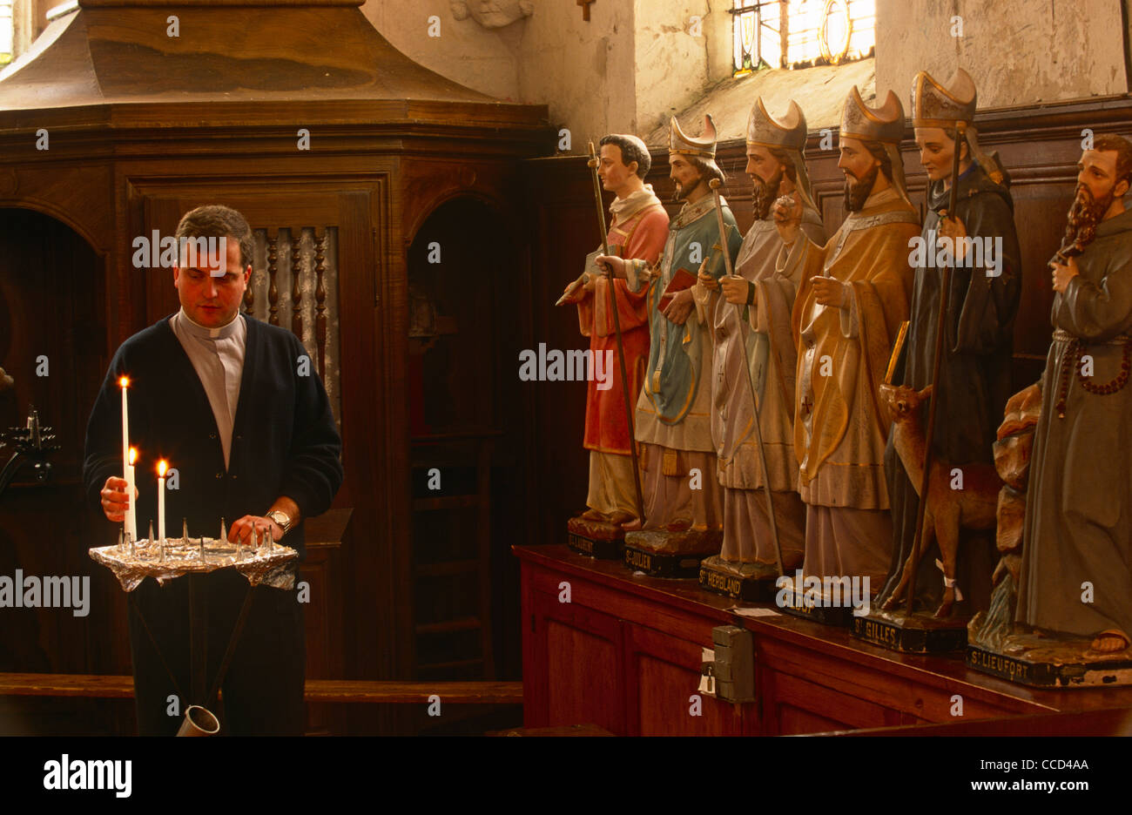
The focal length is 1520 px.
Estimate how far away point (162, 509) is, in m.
3.20
